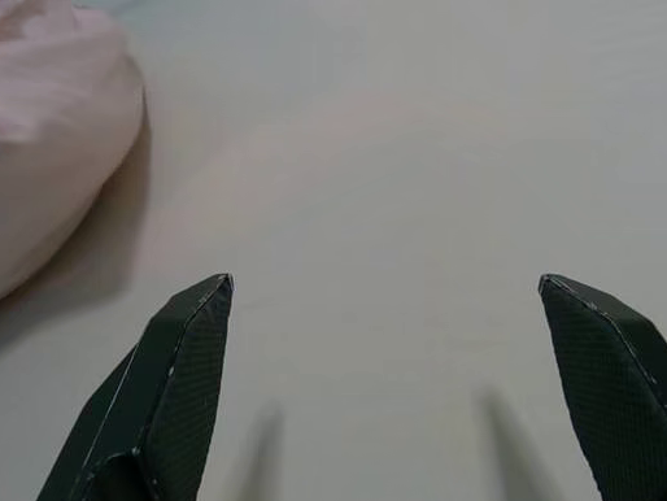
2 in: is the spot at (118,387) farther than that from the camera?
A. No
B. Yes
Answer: B. Yes
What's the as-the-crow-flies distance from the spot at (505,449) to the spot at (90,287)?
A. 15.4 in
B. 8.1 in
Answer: B. 8.1 in
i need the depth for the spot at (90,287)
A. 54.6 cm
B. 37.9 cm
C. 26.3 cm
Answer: C. 26.3 cm
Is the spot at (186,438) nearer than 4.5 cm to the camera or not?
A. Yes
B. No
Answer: B. No
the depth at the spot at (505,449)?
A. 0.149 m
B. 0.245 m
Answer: A. 0.149 m
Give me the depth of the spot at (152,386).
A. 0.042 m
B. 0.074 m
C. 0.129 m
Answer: B. 0.074 m
